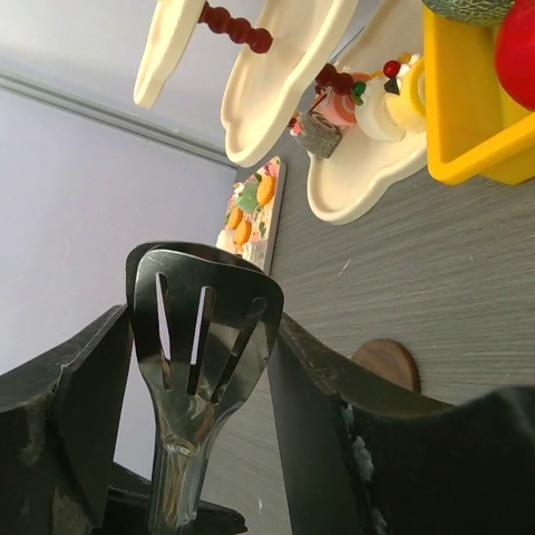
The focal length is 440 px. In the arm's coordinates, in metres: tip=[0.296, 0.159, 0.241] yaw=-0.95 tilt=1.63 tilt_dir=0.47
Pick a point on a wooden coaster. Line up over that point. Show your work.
Wooden coaster: pixel (388, 359)
Where the gripper would land: right of the image
Error right in the image ≈ -0.115 m
Error up in the image ≈ 0.125 m
Image right, in the arm's axes = (cos(yaw), sin(yaw)) = (cos(-0.95), sin(-0.95)) = (0.582, -0.813)
Image up, in the arm's axes = (-sin(yaw), cos(yaw)) = (0.813, 0.582)
Move = error right × image right + error up × image up = -0.115 × (0.582, -0.813) + 0.125 × (0.813, 0.582) = (0.035, 0.166) m
New position = tip + move = (0.296, 0.159) + (0.035, 0.166) = (0.331, 0.325) m
Length of the move = √(0.035² + 0.166²) = 0.170 m
Lined up to begin with (within 0.02 m)? 0.170 ≥ 0.02, so no
